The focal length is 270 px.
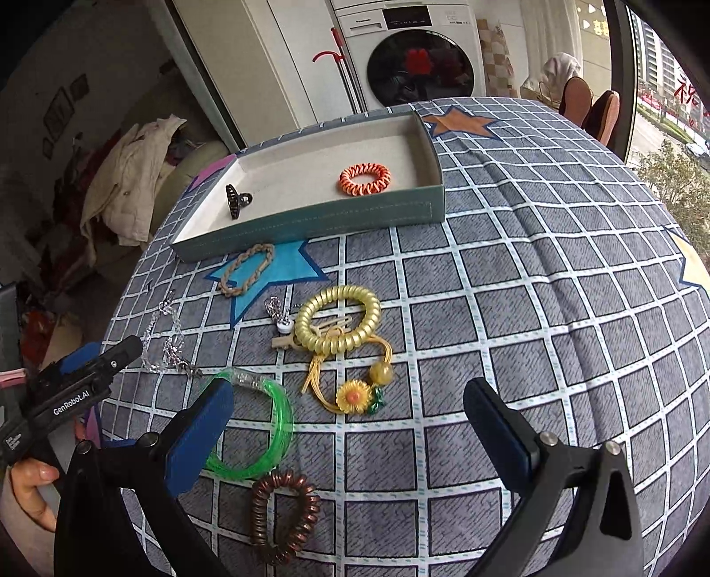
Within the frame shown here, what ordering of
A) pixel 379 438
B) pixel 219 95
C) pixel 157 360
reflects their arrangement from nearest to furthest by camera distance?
pixel 379 438 → pixel 157 360 → pixel 219 95

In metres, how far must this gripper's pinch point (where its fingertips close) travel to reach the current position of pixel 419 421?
0.045

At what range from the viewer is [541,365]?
4.94 inches

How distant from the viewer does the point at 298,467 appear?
0.440ft

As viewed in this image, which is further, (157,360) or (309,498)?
(157,360)

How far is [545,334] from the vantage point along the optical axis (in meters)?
0.134

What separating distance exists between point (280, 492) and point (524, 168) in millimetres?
360

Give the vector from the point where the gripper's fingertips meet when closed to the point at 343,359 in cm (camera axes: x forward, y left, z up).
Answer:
(3.6, 0.4, 0.2)

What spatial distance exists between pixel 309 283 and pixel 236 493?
16.1 centimetres

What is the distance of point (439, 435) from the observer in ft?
0.407

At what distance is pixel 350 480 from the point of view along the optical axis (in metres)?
0.123

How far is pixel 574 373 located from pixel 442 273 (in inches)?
4.45

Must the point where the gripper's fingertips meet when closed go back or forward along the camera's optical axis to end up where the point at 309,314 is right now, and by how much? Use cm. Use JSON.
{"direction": "forward", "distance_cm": 5.0}

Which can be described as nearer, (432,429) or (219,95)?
(432,429)

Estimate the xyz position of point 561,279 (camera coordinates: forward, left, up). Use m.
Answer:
(0.148, -0.150, 0.016)

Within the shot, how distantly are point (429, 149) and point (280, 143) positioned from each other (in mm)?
236

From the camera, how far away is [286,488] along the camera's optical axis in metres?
0.127

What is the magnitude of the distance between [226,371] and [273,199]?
0.703 feet

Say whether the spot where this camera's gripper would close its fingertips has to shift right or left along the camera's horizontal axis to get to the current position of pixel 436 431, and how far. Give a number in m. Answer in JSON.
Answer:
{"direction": "right", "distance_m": 0.045}

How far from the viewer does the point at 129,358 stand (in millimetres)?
160

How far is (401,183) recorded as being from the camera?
0.826 feet

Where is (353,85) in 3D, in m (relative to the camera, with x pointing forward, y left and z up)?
(0.837, -0.021, 0.871)

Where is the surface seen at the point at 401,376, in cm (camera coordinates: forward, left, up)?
(15.0, -3.1, -4.1)

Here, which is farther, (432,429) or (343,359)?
(343,359)

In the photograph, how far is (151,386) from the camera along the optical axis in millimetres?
196

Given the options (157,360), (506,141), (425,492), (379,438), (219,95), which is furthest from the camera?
(219,95)

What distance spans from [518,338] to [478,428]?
0.077m
